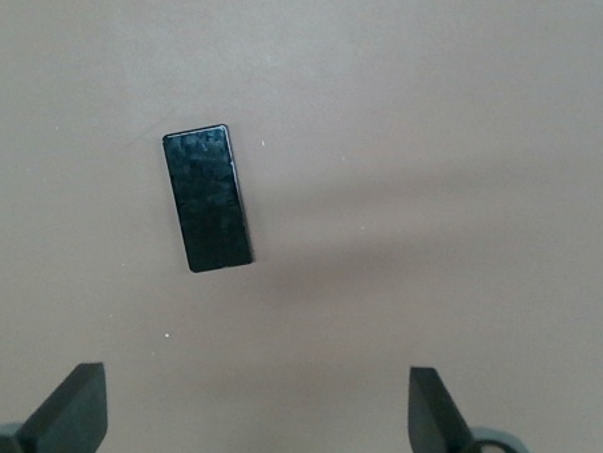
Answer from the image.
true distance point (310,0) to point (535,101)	26.7 cm
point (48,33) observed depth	53.7 cm
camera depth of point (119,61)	54.4 cm
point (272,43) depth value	54.0 cm
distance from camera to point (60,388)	13.4 cm
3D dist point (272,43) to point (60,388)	47.1 cm
